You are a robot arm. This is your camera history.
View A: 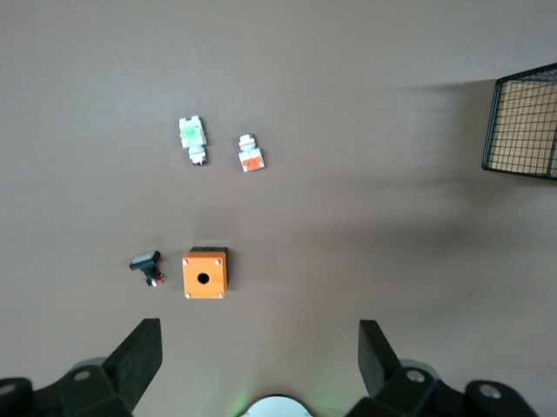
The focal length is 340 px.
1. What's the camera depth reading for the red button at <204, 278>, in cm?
61.0cm
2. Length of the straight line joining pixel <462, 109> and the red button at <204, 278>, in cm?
55.1cm
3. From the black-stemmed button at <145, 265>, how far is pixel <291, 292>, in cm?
28.3cm
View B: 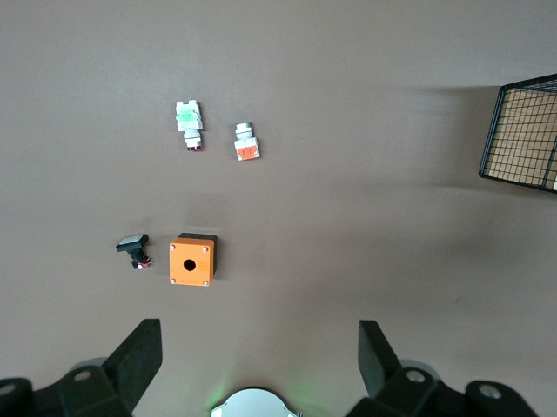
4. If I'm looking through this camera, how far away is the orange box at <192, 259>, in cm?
59.2cm
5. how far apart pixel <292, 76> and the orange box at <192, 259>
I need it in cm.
36.2cm
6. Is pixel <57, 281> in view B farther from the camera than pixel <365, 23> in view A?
yes
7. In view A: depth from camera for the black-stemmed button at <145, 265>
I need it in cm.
62.5cm
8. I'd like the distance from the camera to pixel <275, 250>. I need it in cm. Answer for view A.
65.1cm
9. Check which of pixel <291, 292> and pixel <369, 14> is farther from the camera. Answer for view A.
pixel <291, 292>
